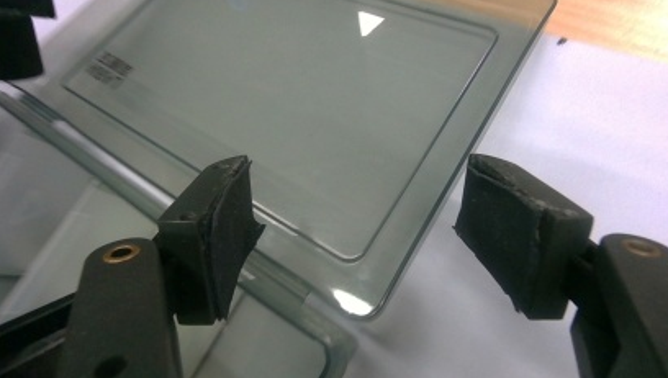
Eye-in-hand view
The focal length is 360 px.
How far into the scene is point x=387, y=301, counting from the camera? 0.121 m
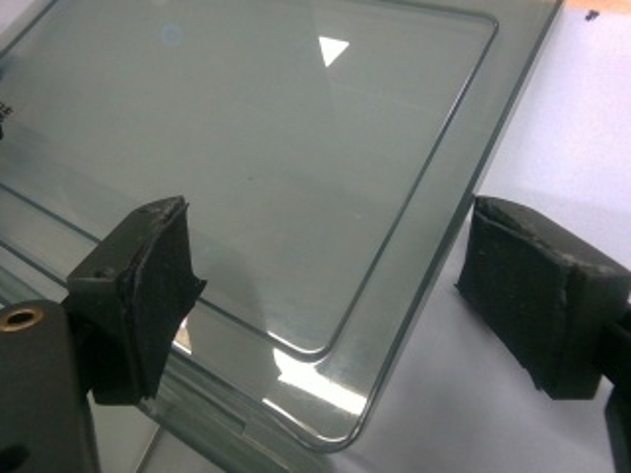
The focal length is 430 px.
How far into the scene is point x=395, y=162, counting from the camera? 0.121 m
